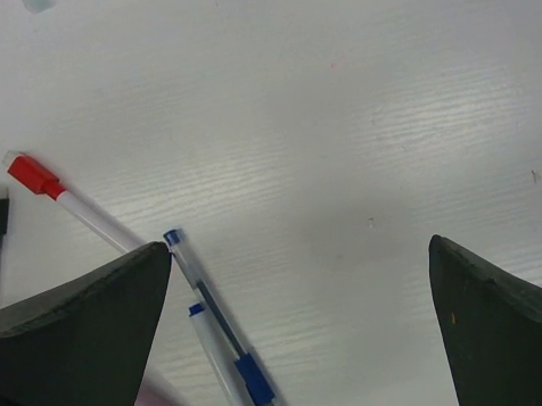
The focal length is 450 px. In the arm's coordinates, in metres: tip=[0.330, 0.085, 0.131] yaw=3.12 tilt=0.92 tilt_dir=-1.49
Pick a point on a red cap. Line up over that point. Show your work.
Red cap: pixel (23, 167)
Going straight down, the gripper lands at: (328, 233)
Gap right in the image ≈ -0.178 m
Gap up in the image ≈ 0.039 m
Image right, in the arm's axes = (cos(yaw), sin(yaw)) = (cos(3.12), sin(3.12)) = (-1.000, 0.022)
Image up, in the arm's axes = (-sin(yaw), cos(yaw)) = (-0.022, -1.000)
Move = gap right × image right + gap up × image up = -0.178 × (-1.000, 0.022) + 0.039 × (-0.022, -1.000) = (0.177, -0.043) m
New position = tip + move = (0.330, 0.085) + (0.177, -0.043) = (0.507, 0.042) m
Length of the move = √(0.177² + (-0.043)²) = 0.182 m
Lined up to begin with (within 0.02 m)? 0.182 ≥ 0.02, so no
